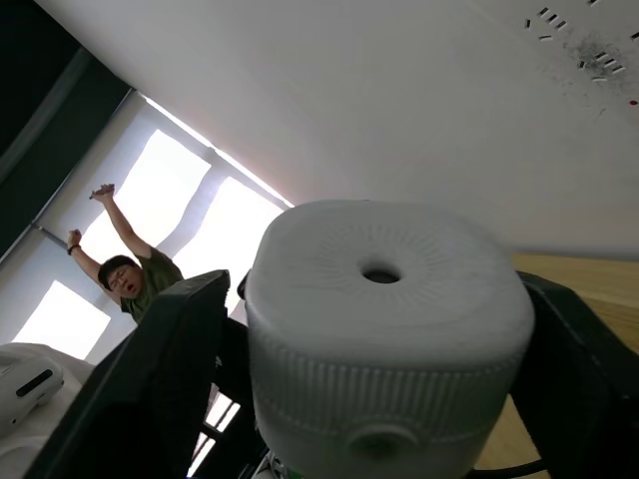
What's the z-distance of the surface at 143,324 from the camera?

It's 2.8 in away.

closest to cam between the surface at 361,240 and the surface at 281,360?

The nearer one is the surface at 281,360.

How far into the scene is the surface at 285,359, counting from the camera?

Approximately 2.7 in.

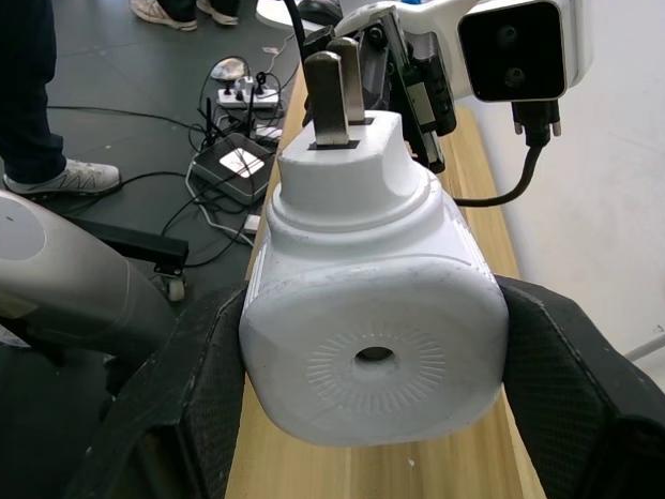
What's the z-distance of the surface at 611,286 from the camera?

It's 15.9 in away.

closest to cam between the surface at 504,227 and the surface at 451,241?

The nearer one is the surface at 451,241.

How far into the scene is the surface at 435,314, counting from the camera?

Approximately 3.2 in.

